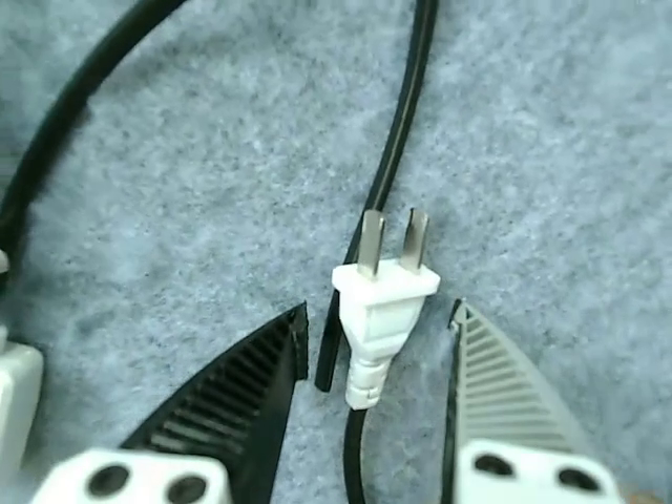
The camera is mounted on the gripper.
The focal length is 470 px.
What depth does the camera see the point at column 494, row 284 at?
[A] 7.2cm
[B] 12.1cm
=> B
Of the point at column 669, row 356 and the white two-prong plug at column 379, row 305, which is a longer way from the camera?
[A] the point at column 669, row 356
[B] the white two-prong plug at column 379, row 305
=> A
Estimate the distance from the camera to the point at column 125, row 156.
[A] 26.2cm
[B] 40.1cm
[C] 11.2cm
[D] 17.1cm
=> C
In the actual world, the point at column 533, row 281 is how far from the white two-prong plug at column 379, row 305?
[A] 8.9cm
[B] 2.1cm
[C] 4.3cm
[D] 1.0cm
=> C
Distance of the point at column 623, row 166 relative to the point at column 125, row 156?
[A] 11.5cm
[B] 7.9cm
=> A
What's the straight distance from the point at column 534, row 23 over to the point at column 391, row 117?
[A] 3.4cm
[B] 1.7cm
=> A
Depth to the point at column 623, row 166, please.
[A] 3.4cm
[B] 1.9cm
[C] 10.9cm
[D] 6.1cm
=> C
